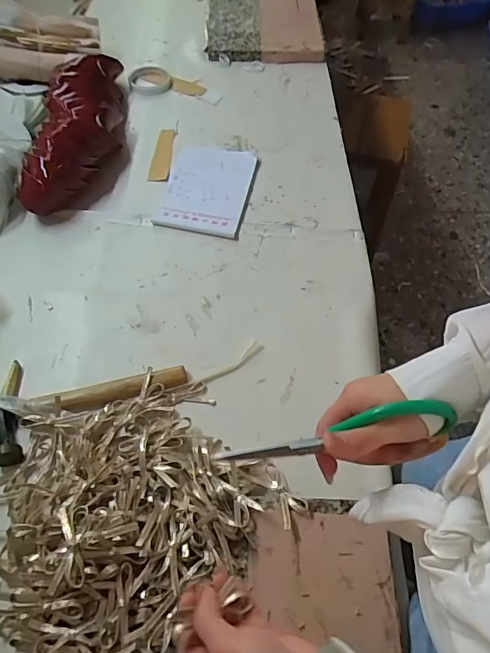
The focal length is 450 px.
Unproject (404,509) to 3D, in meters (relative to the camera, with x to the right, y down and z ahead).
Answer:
(0.112, 0.129, 0.315)

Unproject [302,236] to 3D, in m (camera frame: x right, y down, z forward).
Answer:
(0.100, -0.155, 0.771)

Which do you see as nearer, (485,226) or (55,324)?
(55,324)

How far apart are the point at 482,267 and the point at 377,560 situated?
1.520 m

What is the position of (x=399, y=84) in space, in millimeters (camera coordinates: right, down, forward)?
(810, -1269, 2350)

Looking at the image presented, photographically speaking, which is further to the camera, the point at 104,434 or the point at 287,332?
the point at 287,332

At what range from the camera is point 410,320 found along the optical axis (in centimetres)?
157.0

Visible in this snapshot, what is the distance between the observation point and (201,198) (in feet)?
2.670

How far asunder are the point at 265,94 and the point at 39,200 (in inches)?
23.69

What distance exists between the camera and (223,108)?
99.7cm

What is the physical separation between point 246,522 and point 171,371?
0.700 feet

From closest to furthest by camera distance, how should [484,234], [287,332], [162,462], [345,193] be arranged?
[162,462]
[287,332]
[345,193]
[484,234]

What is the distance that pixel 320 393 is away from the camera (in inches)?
24.04

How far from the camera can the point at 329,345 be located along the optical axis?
654mm

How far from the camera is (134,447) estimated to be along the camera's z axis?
1.737ft

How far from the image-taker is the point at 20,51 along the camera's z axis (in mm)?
963

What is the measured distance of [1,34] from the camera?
963mm

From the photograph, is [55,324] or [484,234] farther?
[484,234]

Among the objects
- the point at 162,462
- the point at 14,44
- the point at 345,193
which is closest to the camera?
the point at 162,462

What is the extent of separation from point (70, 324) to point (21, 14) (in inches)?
29.98

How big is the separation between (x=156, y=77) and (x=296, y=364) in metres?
0.825

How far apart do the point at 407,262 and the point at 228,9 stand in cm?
103.9

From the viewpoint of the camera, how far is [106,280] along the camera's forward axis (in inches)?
28.12
